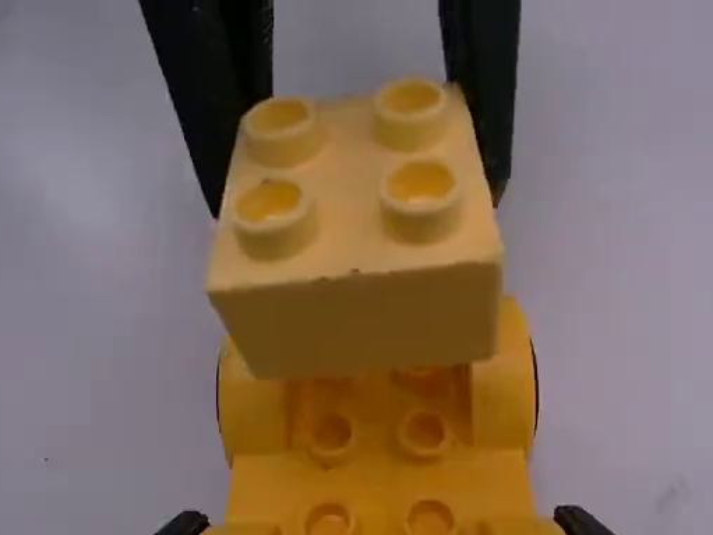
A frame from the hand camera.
Width-wise, the paler yellow block at (x=357, y=252) comes in at 32 millimetres.
The distance from the camera to the paler yellow block at (x=357, y=252) is 61 millimetres.
